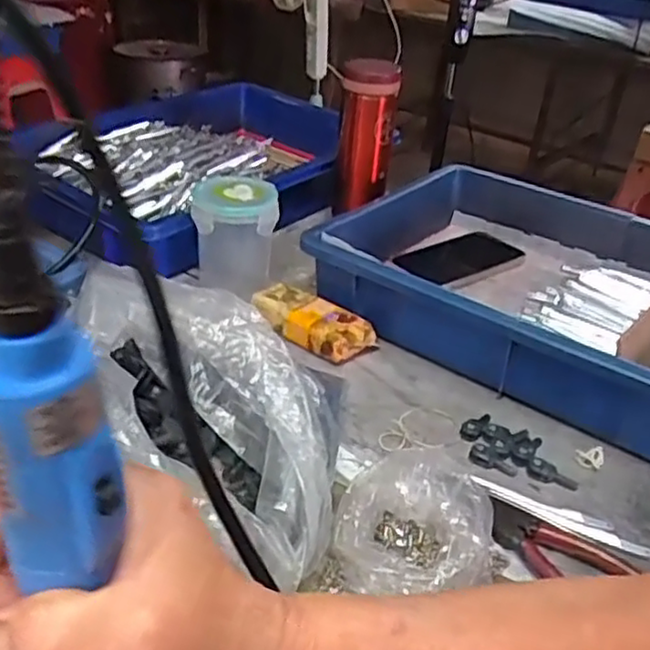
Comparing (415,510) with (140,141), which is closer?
(415,510)

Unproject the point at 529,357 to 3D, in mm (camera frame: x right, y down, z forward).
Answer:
(151, 24, 521)

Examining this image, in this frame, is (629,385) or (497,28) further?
(497,28)

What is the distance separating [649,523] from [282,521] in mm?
245

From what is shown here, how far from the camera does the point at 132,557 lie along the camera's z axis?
0.716 feet

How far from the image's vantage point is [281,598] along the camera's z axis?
248 millimetres

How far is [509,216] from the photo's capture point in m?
0.77

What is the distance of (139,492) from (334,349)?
1.160 ft

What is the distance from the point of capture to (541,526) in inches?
17.46

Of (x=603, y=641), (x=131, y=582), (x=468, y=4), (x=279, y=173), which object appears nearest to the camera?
(x=131, y=582)

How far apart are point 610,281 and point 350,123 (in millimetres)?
307

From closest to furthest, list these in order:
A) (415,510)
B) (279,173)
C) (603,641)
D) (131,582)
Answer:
(131,582) → (603,641) → (415,510) → (279,173)

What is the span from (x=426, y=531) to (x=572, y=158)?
2.07m

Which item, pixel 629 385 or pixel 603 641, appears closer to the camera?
pixel 603 641

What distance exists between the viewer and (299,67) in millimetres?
2598

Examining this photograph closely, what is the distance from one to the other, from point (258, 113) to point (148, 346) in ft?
2.00

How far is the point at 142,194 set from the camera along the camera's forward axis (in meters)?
0.67

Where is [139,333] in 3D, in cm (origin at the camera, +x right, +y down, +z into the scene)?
(-12.8, 0.6, 48.0)

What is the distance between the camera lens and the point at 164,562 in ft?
0.72

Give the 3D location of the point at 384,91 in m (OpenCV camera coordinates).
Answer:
(0.059, -0.235, 0.703)

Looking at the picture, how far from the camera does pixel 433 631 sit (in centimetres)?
25.3

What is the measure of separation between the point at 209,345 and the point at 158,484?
20.0 centimetres

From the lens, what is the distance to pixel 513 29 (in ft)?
6.04
